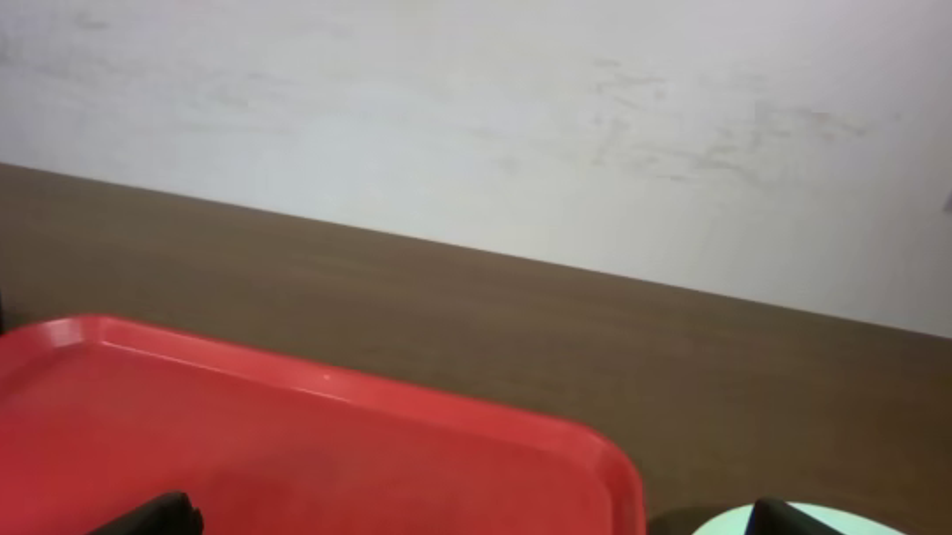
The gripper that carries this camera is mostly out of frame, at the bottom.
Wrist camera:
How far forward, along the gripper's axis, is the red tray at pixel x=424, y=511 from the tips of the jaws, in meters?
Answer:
0.161 m.
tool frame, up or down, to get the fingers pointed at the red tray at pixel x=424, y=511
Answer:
Down.
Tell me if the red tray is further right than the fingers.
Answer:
No.
